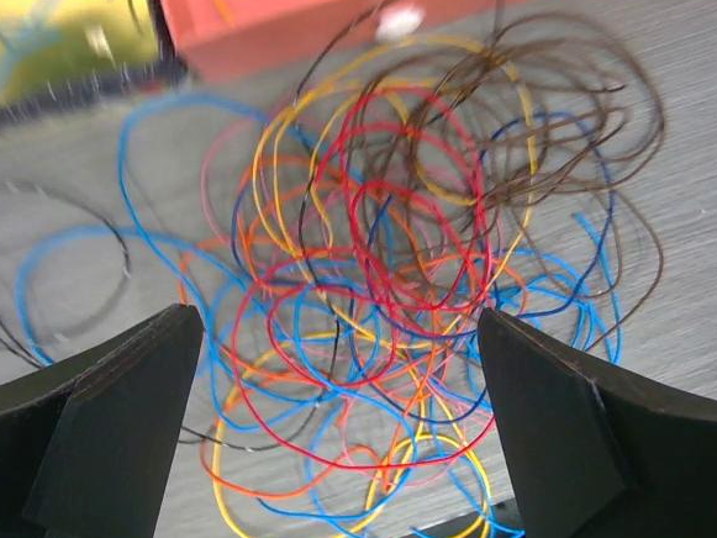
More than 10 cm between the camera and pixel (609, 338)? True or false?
true

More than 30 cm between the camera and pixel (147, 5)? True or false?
false

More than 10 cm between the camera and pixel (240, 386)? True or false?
true

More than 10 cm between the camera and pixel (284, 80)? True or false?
true

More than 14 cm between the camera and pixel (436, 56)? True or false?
true

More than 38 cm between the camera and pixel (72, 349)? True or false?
false

